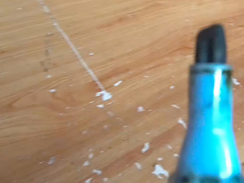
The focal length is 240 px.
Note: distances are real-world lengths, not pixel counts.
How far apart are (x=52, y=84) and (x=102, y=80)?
0.06 metres

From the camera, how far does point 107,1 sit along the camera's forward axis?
38.2 centimetres

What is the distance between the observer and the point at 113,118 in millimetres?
297

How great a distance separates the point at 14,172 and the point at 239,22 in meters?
0.36

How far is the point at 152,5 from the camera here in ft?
1.25

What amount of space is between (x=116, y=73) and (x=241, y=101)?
6.82 inches

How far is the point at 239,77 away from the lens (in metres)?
0.32

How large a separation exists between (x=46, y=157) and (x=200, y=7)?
0.30 metres

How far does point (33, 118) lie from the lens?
0.30m

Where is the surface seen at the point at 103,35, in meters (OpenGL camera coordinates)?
(-0.021, 0.073, -0.352)

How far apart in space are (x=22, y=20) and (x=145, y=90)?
0.18 metres

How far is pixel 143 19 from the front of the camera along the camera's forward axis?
0.37m

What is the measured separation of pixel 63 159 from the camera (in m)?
0.28

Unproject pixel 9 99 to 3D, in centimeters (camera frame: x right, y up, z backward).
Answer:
(-11.2, -0.7, -31.0)

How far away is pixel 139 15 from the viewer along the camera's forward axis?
0.37 metres

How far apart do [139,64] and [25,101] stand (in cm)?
13.4

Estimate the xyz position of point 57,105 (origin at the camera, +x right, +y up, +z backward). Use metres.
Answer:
(-0.065, -0.014, -0.306)

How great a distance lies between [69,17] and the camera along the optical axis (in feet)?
1.20
